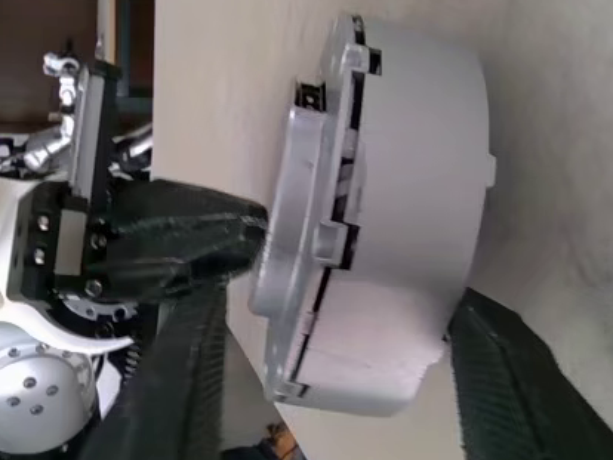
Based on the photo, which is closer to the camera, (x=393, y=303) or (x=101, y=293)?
(x=393, y=303)

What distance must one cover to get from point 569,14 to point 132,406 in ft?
0.34

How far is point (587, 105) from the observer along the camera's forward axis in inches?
4.37

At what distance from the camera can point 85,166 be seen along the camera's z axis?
161 mm

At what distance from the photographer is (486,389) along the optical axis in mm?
80

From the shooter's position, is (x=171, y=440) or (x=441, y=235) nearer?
(x=171, y=440)

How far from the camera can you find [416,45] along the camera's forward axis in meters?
0.11

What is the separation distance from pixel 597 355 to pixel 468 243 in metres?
0.04

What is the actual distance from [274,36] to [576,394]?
0.24 meters

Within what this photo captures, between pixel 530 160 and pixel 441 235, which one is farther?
pixel 530 160

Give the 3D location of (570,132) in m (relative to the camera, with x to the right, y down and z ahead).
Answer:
(0.051, -0.019, 0.115)

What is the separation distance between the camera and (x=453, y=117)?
0.10 meters

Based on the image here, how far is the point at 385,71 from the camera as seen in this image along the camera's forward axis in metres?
0.10

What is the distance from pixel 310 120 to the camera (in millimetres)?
93

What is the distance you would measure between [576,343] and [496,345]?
4.8 centimetres

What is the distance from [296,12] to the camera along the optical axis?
245 mm

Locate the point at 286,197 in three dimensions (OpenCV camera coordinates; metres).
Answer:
(-0.003, -0.005, 0.093)

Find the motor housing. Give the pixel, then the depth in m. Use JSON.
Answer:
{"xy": [413, 179], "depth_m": 0.094}
